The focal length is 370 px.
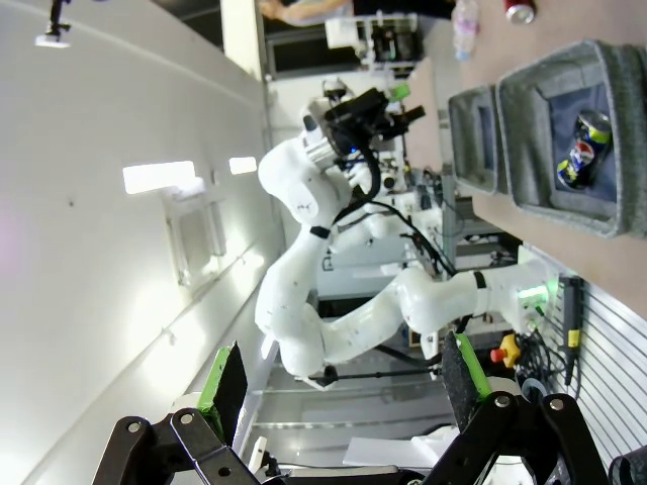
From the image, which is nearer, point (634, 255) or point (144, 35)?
point (634, 255)

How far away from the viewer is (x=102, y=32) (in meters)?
1.814

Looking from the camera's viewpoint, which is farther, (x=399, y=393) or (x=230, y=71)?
(x=230, y=71)

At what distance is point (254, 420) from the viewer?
3708 mm

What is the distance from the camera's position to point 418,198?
92.02 inches

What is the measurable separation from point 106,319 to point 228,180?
99.99 inches

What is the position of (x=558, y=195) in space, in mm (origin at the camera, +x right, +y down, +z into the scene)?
(384, -91, 512)

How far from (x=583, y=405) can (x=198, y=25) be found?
20.659 ft

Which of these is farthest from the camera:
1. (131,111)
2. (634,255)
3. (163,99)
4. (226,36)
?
(226,36)

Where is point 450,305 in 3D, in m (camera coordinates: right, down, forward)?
(0.304, 0.128, 0.837)

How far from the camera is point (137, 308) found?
2.180 m

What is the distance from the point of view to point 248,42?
5483 millimetres

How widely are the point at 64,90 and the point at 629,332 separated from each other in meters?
2.467

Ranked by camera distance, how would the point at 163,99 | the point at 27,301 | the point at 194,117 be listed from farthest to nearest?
1. the point at 194,117
2. the point at 163,99
3. the point at 27,301

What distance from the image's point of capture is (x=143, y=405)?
204.4 cm

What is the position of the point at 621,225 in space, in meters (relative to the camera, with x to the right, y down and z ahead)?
(0.312, -0.027, 0.296)

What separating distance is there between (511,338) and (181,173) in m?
2.785

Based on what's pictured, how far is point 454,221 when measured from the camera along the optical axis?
72.18 inches

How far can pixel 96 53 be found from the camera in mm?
1788

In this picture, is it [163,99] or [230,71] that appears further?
[230,71]

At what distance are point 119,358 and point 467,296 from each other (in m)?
1.958

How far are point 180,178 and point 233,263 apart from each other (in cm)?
128.4

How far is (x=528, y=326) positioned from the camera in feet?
2.799
